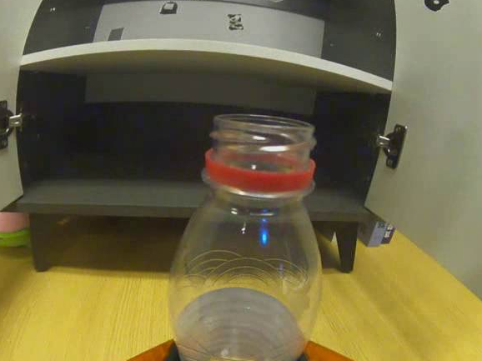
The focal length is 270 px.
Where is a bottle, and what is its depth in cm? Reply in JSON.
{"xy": [246, 271], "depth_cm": 8.7}
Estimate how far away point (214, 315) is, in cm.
9.2
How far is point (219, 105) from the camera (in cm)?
46.4
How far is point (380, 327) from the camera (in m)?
0.287
